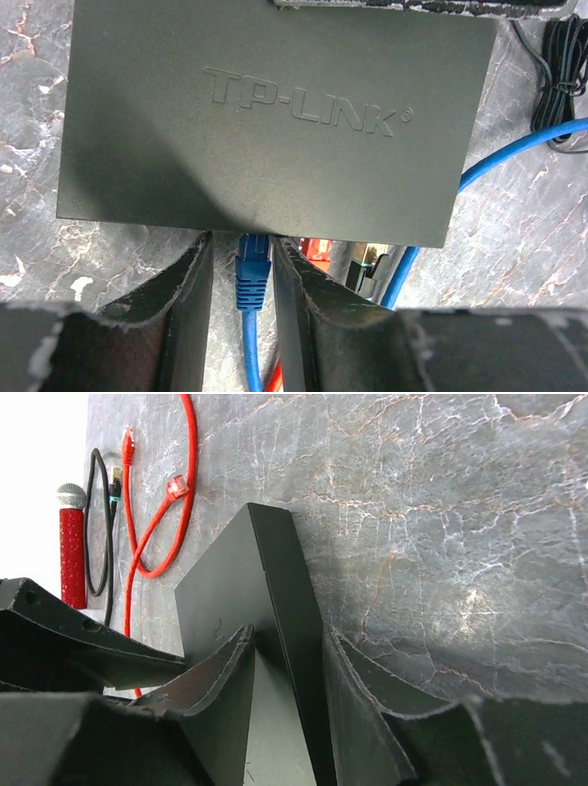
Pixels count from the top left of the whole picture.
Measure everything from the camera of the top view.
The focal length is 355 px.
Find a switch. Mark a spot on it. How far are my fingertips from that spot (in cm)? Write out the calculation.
Where the fingertips would meet: at (242, 241), depth ≈ 14.9 cm
Switch: at (271, 122), depth ≈ 12.3 cm
Ahead = object depth - fingertip depth = 12.3 - 14.9 = -2.6 cm
Right of the fingertips ≈ 1.0 cm
Down from the fingertips ≈ -4.4 cm
Total distance = sqrt(ahead^2 + right^2 + down^2) = sqrt((-2.6)^2 + 1.0^2 + (-4.4)^2) = 5.2 cm
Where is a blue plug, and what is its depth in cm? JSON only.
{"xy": [252, 274], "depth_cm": 14.1}
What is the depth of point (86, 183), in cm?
11.1
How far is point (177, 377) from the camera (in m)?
0.064
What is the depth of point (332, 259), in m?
0.174
